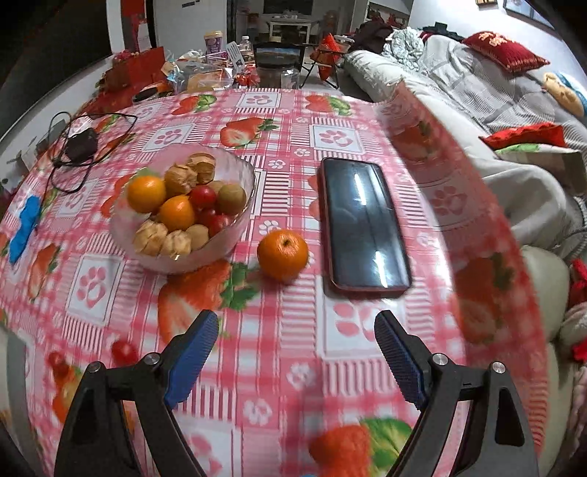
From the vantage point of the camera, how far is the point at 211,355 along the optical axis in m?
0.14

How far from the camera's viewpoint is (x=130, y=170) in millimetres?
229

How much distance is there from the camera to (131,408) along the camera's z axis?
4.11 inches

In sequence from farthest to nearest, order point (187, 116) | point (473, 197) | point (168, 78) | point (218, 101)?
point (168, 78)
point (218, 101)
point (187, 116)
point (473, 197)

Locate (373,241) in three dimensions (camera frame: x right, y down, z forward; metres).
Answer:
(0.066, -0.008, 0.187)

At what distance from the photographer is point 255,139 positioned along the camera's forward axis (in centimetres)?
26.7

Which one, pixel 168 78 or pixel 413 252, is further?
pixel 168 78

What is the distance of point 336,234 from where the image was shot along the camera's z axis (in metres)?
0.19

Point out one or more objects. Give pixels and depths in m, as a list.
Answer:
- bench (366, 323): 0.159 m

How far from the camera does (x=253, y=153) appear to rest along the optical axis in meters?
0.25

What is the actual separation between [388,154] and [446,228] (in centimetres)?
13.5

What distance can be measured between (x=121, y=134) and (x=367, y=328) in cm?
49.0

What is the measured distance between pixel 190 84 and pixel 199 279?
2.331 feet

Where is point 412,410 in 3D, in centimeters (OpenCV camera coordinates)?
(8.8, 12.1, 12.2)

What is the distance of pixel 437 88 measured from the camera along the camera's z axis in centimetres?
98.3

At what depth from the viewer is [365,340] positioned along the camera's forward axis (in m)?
0.15

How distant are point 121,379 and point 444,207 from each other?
30.1cm

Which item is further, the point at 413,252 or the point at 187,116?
the point at 187,116
